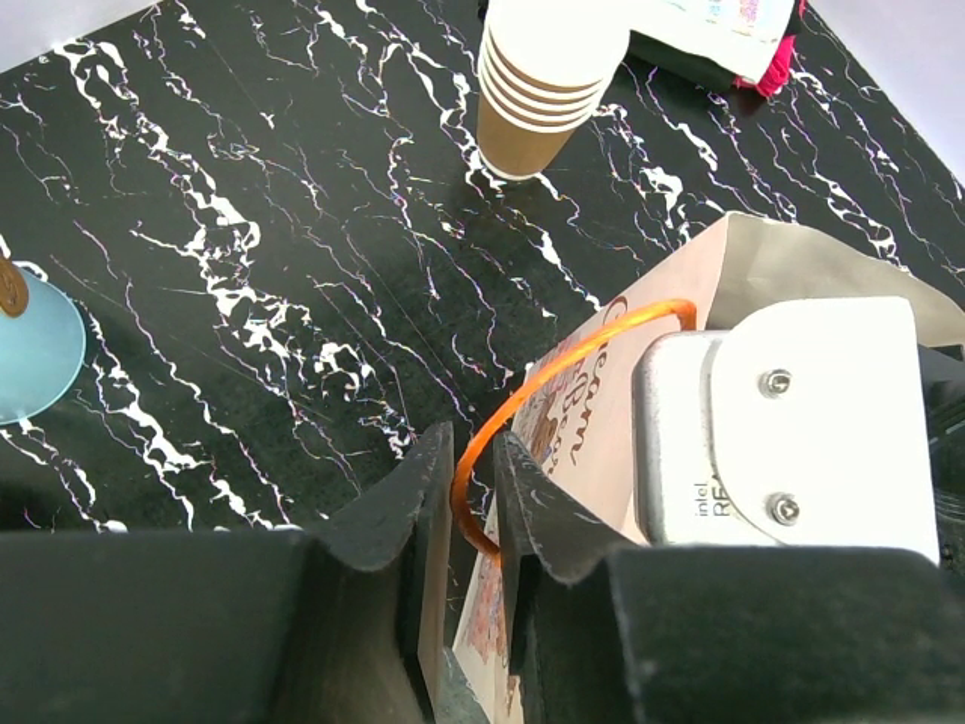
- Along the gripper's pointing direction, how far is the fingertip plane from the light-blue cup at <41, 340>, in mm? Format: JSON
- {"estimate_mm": 161}
